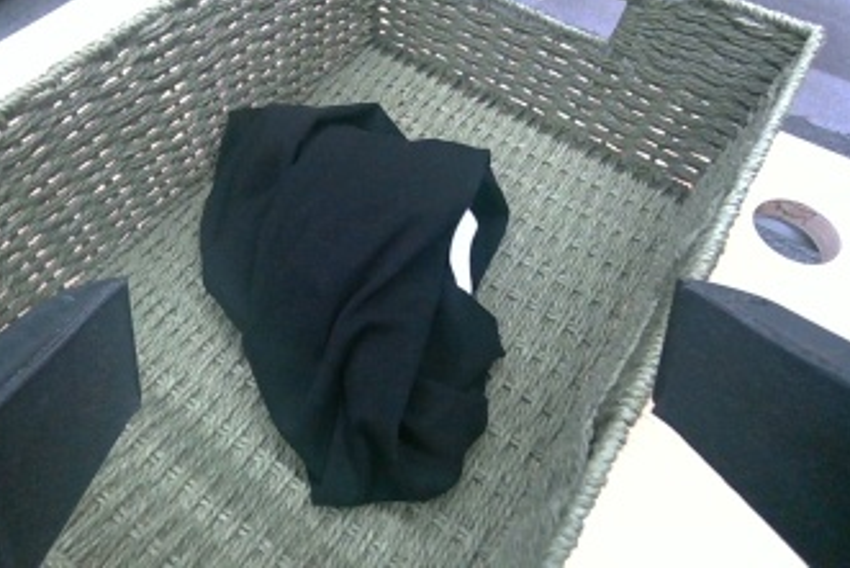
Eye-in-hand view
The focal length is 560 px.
width (the crumpled black garment at pixel (368, 299)) - 12.8 cm
the green woven basket at pixel (689, 68)–the crumpled black garment at pixel (368, 299) distance - 22.4 cm
the crumpled black garment at pixel (368, 299) distance from viewpoint - 24.3 cm
